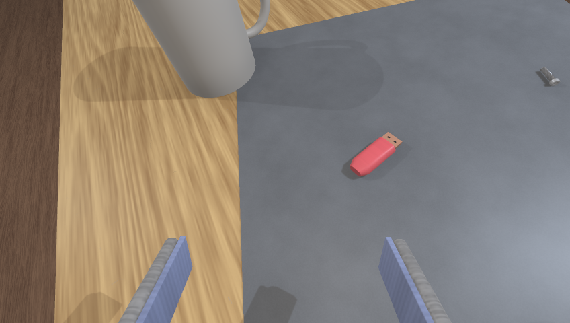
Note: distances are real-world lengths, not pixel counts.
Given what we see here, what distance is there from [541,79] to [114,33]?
0.52 metres

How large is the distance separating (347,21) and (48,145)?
1834mm

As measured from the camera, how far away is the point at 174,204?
21.5cm

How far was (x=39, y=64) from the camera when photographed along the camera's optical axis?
1.95m

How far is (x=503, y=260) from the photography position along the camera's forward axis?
0.16m

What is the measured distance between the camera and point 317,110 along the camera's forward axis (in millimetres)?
244

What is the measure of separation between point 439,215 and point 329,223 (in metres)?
0.07

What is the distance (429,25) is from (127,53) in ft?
1.24

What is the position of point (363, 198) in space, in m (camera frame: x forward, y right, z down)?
(0.192, 0.059, 0.028)

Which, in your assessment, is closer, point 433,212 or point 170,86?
point 433,212

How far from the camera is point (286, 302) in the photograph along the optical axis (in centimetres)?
16.4

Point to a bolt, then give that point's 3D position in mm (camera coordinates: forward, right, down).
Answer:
[550, 77], at (219, 226, -72)

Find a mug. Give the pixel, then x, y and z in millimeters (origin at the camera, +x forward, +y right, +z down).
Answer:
[205,42], at (223, -69, -104)

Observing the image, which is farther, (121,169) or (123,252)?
(121,169)

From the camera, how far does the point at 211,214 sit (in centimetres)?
20.5

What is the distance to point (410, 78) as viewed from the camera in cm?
24.7

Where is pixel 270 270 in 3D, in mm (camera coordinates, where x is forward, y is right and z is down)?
(176, -10, 74)

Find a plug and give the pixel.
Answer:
(374, 155)

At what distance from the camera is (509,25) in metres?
0.26

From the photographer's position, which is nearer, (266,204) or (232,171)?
(266,204)
